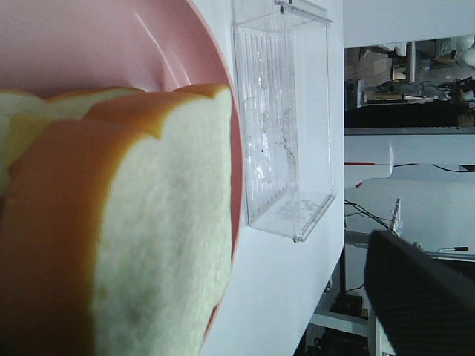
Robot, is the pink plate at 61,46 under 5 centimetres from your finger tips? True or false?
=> False.
